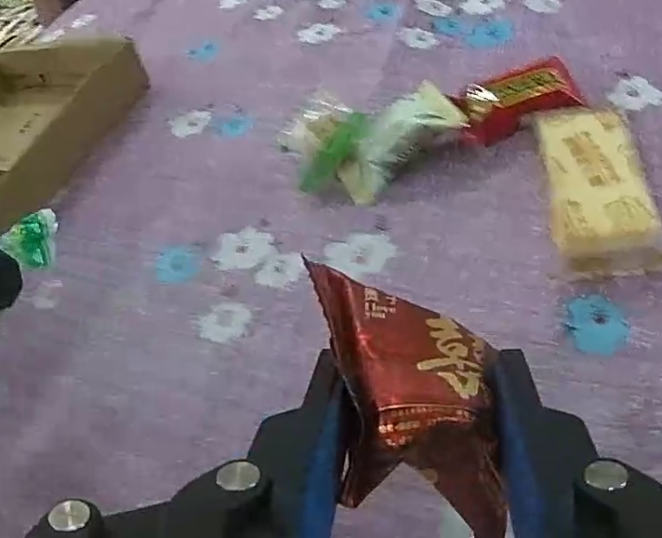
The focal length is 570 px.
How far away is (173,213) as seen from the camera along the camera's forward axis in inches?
10.28

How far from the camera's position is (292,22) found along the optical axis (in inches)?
13.65

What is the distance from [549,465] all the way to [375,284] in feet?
0.411

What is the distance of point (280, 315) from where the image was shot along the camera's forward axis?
20.6 cm

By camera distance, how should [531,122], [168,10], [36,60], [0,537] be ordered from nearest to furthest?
[0,537] < [531,122] < [36,60] < [168,10]

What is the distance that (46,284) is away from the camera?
25.7 centimetres

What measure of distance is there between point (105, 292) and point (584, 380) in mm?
195

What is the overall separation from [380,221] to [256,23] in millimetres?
217

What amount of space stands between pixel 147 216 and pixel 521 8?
22.9 cm

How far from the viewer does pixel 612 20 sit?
10.07 inches

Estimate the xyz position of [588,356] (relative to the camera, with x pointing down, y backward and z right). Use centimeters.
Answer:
(2.8, -15.9, 7.6)

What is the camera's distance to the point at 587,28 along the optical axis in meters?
0.256

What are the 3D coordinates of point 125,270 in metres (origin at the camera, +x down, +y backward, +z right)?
(0.002, -0.246, -0.093)

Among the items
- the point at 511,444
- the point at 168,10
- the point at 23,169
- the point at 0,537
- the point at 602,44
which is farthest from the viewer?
the point at 168,10

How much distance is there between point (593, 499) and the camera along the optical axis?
2.74 inches

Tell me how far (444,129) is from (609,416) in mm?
127

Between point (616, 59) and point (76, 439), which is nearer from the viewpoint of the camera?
point (76, 439)

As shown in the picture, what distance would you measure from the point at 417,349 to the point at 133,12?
0.459 m

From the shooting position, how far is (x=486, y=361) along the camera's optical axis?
0.111 m

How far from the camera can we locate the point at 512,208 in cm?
20.3

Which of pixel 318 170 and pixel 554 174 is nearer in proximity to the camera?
pixel 554 174

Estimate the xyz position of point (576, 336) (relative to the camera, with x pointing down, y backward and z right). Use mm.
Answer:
(22, -164, 75)

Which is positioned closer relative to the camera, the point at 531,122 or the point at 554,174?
the point at 554,174
